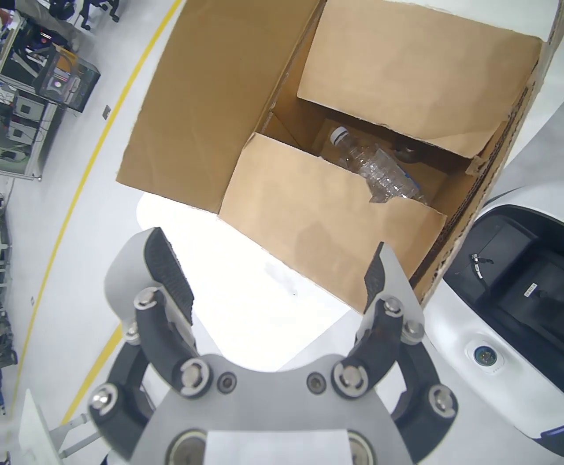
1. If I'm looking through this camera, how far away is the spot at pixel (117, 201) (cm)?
Close to 173.5 cm.
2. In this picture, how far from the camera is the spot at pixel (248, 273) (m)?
Maybe 0.457 m.
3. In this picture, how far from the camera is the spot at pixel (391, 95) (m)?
Roughly 0.226 m from the viewpoint.
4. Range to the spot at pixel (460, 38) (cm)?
Roughly 17.8 cm.
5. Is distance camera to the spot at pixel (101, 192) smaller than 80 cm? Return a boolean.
false
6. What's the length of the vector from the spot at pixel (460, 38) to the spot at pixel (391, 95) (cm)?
I'd say 7.8 cm.
